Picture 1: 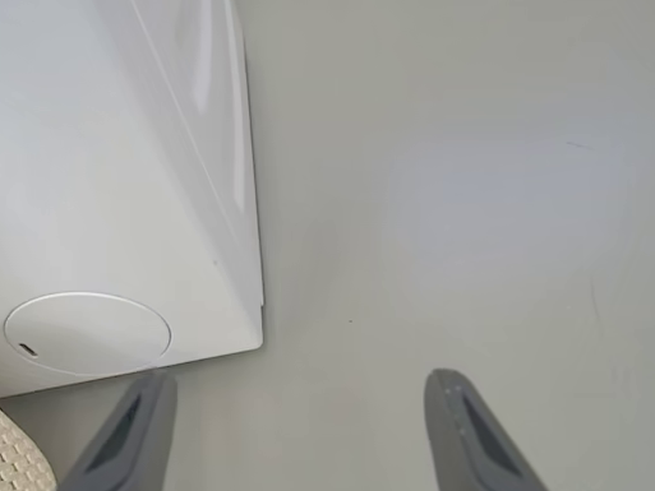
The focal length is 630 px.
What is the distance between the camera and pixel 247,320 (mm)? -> roughly 420 millimeters
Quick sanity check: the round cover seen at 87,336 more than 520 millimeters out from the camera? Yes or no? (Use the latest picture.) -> no
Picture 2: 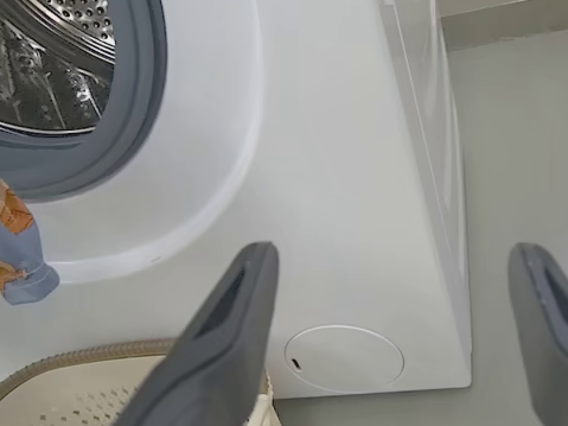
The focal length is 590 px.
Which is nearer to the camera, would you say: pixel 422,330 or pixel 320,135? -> pixel 320,135
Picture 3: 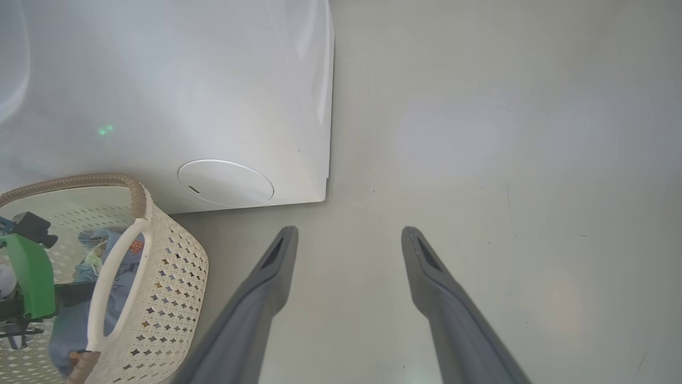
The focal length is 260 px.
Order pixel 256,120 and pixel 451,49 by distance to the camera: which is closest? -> pixel 256,120
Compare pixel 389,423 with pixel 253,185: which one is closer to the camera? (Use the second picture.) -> pixel 253,185
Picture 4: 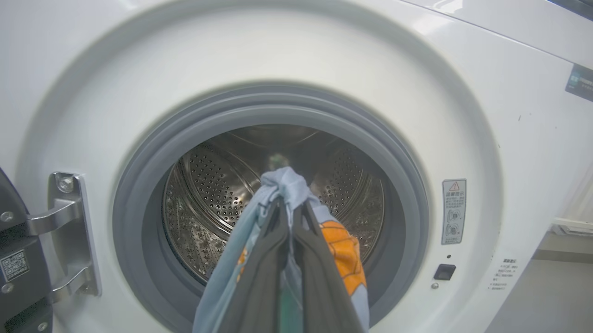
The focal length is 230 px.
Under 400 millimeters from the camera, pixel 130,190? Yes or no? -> yes
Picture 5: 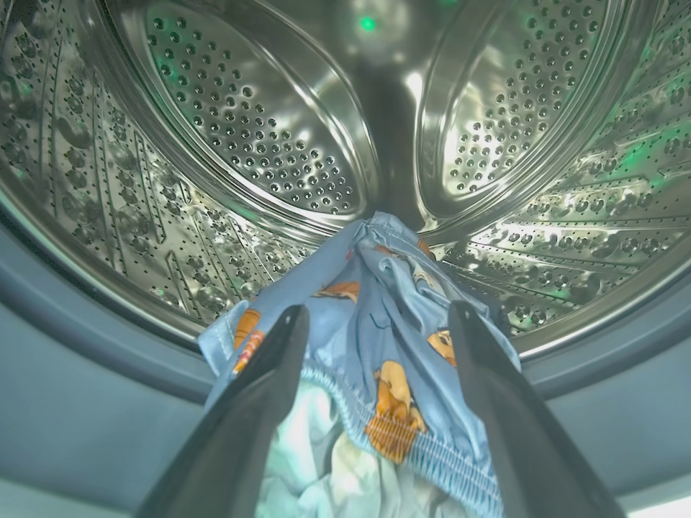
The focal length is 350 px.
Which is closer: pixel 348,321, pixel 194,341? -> pixel 348,321
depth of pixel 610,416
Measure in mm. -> roughly 142 millimeters
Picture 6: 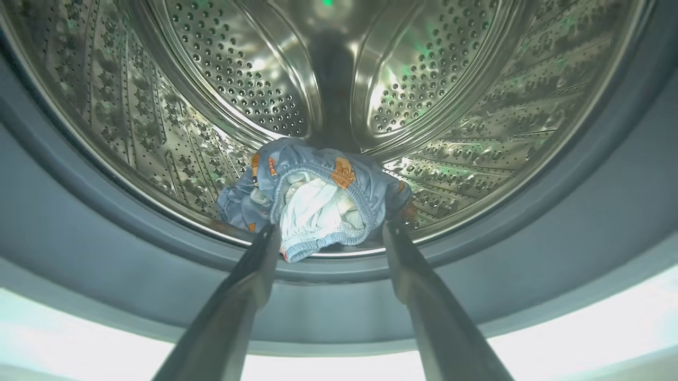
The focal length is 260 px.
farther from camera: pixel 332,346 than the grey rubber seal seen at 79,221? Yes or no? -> yes
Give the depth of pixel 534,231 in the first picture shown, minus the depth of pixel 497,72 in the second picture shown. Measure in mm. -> -446 millimeters
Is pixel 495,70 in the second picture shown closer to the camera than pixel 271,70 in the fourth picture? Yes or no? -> no
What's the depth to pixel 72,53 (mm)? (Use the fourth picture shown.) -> roughly 149 millimeters
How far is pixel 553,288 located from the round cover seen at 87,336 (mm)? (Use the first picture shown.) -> roughly 321 millimeters
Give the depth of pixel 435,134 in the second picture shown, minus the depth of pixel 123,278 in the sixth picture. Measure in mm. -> 328 millimeters
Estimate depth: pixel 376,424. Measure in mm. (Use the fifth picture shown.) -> roughly 131 millimeters
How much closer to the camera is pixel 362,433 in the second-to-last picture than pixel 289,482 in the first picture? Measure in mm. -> 265 millimeters
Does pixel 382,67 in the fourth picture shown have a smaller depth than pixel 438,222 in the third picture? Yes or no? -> yes
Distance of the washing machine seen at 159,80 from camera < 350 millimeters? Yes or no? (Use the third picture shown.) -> yes
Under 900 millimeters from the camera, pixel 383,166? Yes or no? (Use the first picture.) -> yes
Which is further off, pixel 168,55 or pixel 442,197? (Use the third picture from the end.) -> pixel 442,197
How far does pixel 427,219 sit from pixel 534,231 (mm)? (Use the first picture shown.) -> roughly 80 millimeters
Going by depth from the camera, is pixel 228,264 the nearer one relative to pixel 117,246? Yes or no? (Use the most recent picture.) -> no
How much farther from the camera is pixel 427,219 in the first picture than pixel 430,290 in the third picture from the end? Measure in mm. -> 238 millimeters
